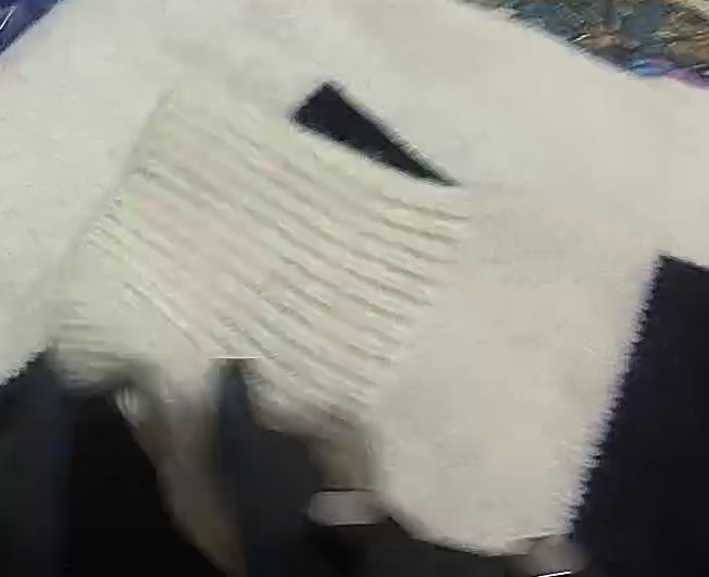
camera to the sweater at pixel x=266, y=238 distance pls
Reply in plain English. 12.2 cm.
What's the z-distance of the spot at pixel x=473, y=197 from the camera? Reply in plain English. Estimated at 13.9 cm.
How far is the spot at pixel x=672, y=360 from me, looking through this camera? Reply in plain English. Its depth is about 13.4 cm.
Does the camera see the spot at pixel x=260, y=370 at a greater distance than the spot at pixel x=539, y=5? No.
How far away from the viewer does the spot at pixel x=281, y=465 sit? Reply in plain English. It's 9.4 cm away.
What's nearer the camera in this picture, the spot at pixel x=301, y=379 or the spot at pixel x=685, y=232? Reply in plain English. The spot at pixel x=301, y=379 is closer to the camera.
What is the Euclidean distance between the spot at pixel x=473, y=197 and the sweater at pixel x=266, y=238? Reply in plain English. Just about 4.6 cm.
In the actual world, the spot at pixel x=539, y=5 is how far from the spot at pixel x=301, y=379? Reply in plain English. About 20.1 cm apart.
